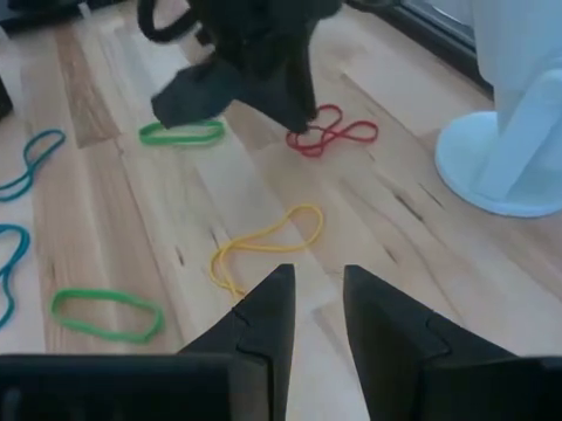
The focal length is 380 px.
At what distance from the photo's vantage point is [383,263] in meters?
0.249

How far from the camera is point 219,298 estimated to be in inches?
9.55

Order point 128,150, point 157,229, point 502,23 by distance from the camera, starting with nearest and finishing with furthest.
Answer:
point 502,23, point 157,229, point 128,150

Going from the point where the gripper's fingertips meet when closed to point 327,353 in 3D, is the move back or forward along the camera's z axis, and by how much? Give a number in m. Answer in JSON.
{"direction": "forward", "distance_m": 0.108}

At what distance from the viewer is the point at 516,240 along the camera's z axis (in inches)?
9.89

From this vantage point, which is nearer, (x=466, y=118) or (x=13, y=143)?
(x=466, y=118)

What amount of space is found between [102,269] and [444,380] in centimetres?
25.8

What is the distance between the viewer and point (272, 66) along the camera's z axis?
0.801ft

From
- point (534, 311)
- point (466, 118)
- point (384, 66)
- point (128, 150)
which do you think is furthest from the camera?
point (384, 66)

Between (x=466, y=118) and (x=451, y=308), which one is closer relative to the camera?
(x=451, y=308)

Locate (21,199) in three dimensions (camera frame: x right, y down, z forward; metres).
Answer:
(-0.213, -0.009, 0.311)

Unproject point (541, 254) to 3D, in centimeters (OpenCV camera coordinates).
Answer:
(16.9, 2.9, 24.3)

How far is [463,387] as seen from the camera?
4.8 cm

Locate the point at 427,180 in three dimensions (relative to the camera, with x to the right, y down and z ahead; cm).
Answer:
(11.2, -2.3, 28.9)

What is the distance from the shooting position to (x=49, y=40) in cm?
47.8

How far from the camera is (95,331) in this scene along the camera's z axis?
236mm

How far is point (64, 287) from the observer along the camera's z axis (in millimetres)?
257

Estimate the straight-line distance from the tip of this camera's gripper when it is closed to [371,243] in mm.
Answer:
158

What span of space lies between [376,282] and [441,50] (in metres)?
0.371

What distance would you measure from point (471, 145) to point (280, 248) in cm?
17.0

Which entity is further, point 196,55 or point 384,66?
point 196,55

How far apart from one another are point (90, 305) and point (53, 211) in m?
0.099

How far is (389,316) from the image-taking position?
0.072 m

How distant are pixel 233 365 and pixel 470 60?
405 millimetres

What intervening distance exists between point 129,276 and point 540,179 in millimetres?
293

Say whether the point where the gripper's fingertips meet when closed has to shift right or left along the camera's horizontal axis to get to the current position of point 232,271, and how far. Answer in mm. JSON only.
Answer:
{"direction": "left", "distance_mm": 44}

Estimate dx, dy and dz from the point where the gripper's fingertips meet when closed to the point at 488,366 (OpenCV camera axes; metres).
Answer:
(0.013, -0.001, -0.066)
